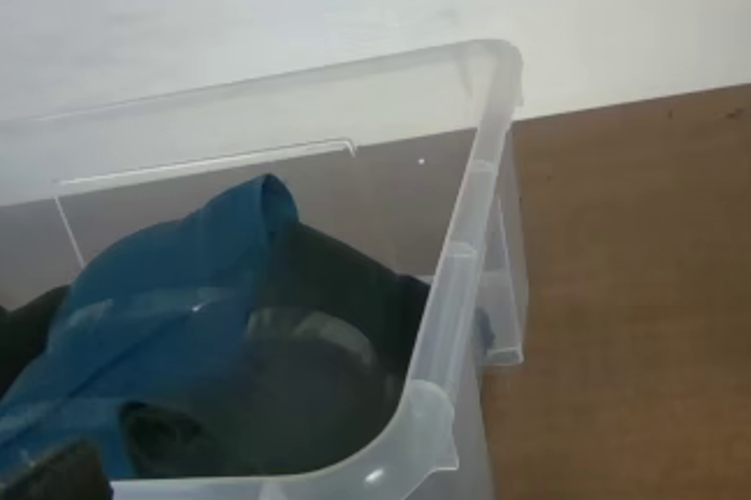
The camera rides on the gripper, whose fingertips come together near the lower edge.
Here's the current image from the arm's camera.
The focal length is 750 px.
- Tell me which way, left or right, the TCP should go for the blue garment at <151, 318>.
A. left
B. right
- A. left
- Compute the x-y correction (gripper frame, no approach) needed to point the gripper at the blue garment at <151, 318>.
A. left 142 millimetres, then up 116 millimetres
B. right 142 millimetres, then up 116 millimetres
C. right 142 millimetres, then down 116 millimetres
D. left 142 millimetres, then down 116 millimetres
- D. left 142 millimetres, then down 116 millimetres
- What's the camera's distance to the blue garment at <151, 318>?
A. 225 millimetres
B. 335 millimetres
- B. 335 millimetres
